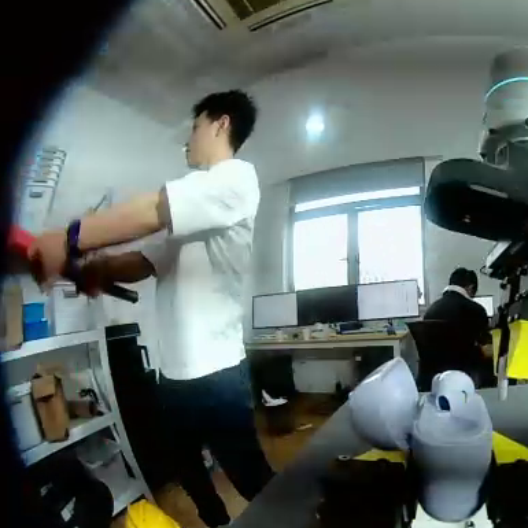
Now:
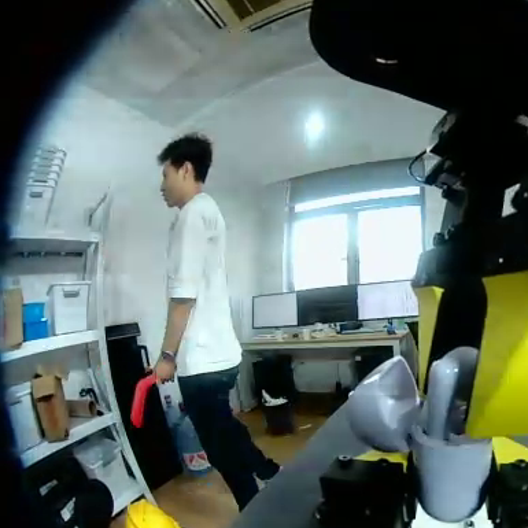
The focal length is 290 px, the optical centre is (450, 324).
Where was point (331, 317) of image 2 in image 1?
[331, 317]
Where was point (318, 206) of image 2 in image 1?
[319, 206]
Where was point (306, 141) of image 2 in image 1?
[307, 141]
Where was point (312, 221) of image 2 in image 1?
[312, 221]
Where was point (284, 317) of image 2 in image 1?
[284, 317]
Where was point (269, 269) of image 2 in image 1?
[269, 269]
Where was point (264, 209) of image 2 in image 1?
[264, 208]
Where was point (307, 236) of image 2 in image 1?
[308, 236]
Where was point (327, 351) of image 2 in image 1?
[327, 351]
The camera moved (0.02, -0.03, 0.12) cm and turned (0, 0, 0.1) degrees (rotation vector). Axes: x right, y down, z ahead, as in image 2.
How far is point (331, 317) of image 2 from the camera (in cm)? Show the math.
Match in image 1: (331, 317)
Lens distortion: too large to triangulate
Depth by eye: about 250.6 cm
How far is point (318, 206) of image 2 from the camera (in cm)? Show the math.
Match in image 1: (319, 206)
Lens distortion: too large to triangulate
Depth by eye: about 290.2 cm
